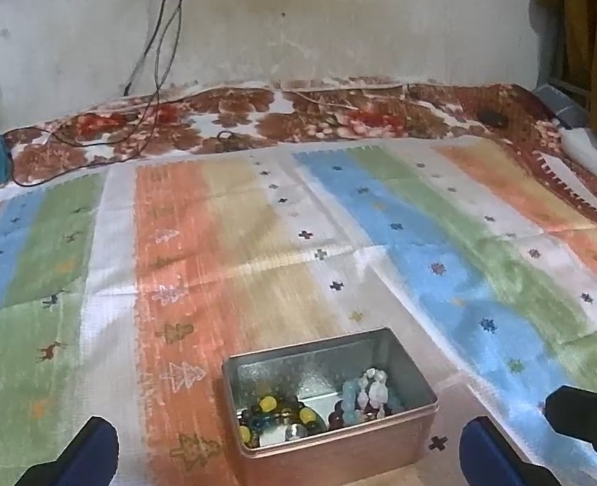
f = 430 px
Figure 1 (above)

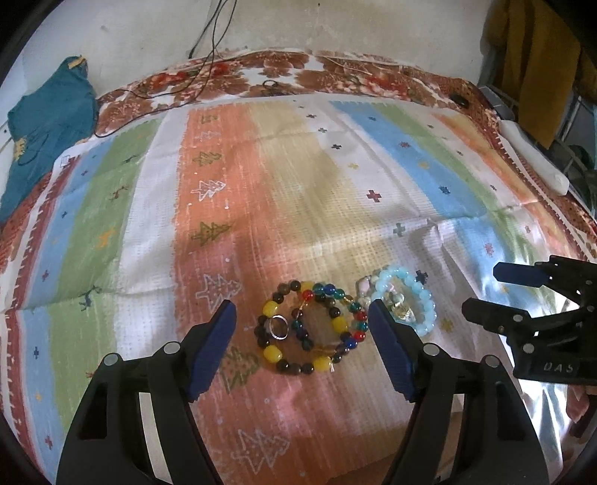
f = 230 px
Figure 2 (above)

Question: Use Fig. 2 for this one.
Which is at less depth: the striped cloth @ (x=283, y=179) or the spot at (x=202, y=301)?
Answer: The spot at (x=202, y=301) is closest.

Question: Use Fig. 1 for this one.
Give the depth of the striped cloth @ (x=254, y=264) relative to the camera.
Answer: Roughly 52.4 cm.

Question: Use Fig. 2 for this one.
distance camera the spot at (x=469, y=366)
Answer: Looks like 6.1 cm.

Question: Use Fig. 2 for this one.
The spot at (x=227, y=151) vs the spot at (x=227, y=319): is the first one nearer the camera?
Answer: no

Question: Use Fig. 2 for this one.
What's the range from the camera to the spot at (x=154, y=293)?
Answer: Roughly 17.3 cm from the viewpoint.

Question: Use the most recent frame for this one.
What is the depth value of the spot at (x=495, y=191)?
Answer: It's about 33.6 cm away.

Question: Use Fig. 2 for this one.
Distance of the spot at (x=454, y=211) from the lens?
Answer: Roughly 27.2 cm from the viewpoint.

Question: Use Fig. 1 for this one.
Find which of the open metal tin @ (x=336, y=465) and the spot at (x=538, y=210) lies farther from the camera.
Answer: The spot at (x=538, y=210), it's more distant.

